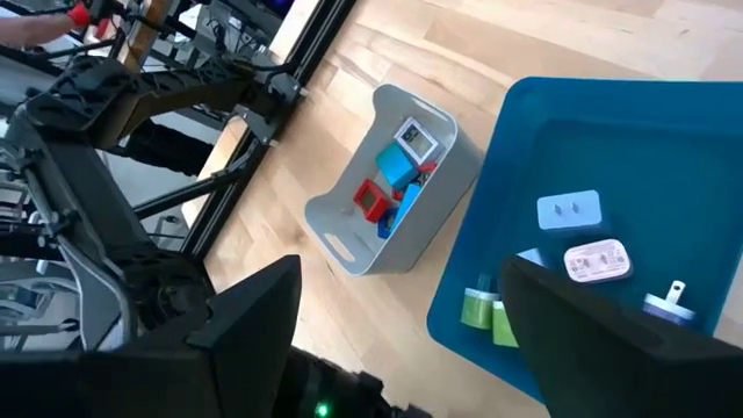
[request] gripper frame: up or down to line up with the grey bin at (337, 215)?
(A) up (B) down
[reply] B
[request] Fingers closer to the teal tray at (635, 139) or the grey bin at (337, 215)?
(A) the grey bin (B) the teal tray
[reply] B
